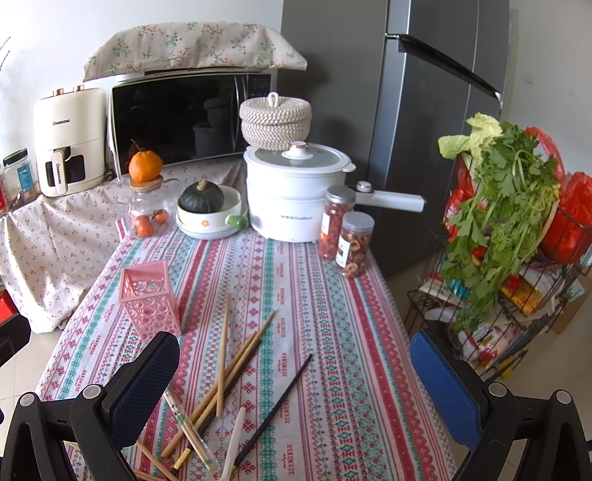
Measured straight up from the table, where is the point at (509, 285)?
Around 0.122 meters.
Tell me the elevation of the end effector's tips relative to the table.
Around 0.241 meters.
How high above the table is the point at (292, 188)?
Around 0.146 meters.
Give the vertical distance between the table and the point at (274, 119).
Around 0.271 meters.
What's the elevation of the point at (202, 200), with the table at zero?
Around 0.100 meters.
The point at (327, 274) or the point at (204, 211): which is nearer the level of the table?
The point at (327, 274).
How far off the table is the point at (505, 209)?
Around 0.254 meters.
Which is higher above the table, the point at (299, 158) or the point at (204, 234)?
The point at (299, 158).
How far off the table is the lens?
Around 0.344 meters.
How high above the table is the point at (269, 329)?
Around 0.000 meters.
